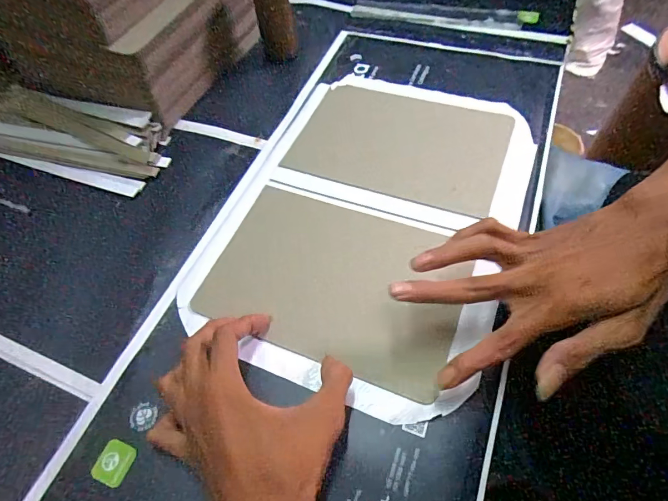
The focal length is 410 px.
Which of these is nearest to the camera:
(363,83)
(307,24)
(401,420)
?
(401,420)

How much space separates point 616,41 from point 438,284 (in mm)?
2070

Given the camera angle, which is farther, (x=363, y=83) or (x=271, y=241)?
(x=363, y=83)

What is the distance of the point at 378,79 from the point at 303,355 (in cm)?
34.3

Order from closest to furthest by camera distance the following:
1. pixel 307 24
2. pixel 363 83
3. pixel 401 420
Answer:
pixel 401 420, pixel 363 83, pixel 307 24

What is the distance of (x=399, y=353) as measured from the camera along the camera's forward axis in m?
0.314

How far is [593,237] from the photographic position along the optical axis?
0.271 meters

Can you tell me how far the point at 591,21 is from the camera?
164.1 centimetres

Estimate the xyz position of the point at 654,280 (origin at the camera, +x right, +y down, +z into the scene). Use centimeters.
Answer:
(19.8, 1.8, 25.1)

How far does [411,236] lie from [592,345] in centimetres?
16.3

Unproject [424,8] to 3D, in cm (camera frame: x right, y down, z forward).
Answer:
(12.7, -34.2, 57.4)

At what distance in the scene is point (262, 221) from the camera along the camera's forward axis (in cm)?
39.0

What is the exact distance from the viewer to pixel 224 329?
0.993 ft

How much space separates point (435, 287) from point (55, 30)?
0.449 m

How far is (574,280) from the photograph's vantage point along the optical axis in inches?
10.01

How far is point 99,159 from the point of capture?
444 mm

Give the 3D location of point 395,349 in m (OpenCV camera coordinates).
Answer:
(0.048, 0.077, 0.316)

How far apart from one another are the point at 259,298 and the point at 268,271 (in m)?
0.027

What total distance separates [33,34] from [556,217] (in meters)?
0.578

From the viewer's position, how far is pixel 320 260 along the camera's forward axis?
1.193 feet

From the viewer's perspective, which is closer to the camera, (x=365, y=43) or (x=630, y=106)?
(x=365, y=43)

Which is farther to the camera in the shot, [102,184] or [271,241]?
[102,184]

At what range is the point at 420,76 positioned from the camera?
49.4 centimetres
